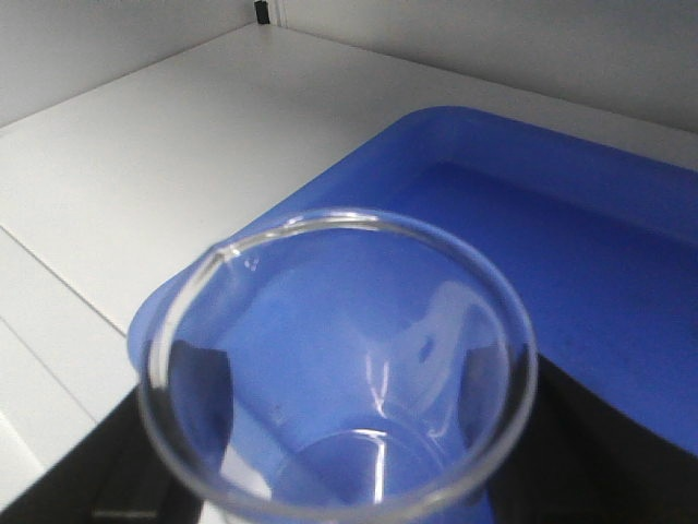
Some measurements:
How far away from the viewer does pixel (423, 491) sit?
approximately 7.4 cm

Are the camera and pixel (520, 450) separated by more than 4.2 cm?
yep

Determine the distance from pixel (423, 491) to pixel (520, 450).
approximately 2.0 cm

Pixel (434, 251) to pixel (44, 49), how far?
approximately 46.1 cm

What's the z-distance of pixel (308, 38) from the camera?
approximately 58.0 cm

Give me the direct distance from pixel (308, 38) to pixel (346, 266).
approximately 51.7 cm

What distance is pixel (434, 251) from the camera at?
approximately 11.0 cm

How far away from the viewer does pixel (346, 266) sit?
approximately 11.7 cm

